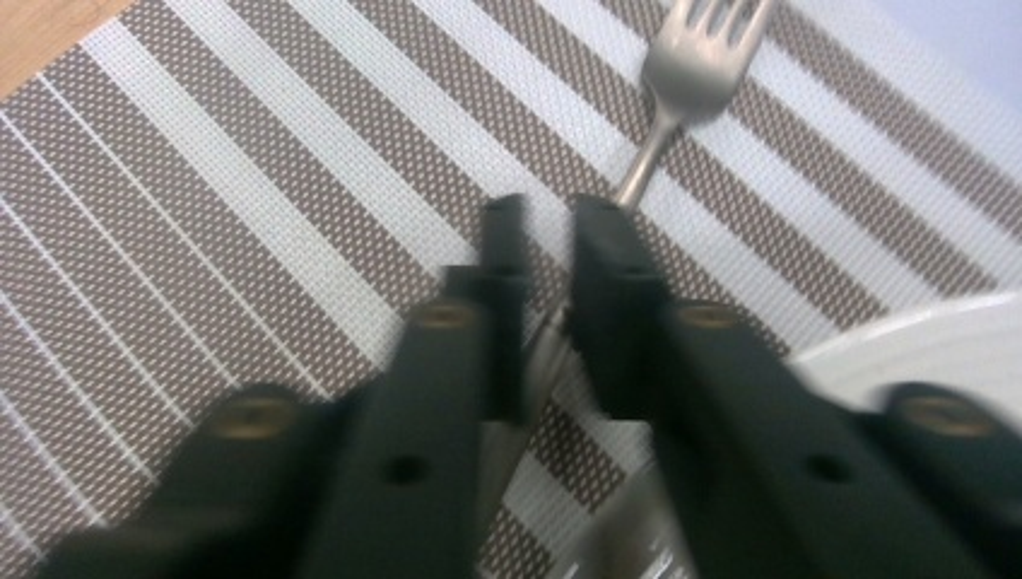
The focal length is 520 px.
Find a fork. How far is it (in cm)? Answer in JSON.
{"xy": [705, 44], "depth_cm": 12.1}
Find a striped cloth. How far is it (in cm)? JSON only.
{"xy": [261, 150], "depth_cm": 12.3}
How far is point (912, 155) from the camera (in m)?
0.124
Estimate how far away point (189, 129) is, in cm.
12.4
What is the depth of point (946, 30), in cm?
13.1
